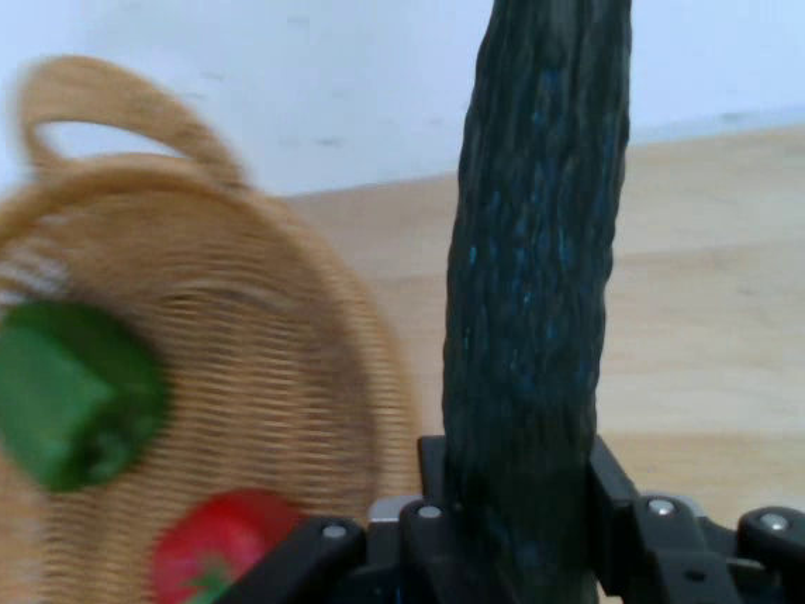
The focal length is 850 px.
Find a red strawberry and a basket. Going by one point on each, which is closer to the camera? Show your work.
Red strawberry: pixel (221, 548), depth ≈ 33.7 cm
Basket: pixel (270, 366), depth ≈ 40.3 cm
Comparison: 33.7 < 40.3
Closer to the camera: red strawberry
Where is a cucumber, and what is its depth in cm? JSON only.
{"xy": [538, 280], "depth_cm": 14.1}
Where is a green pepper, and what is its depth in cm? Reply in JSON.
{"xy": [73, 394], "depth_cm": 36.8}
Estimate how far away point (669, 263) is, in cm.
35.1
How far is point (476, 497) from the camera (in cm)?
15.4
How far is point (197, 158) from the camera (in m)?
0.321
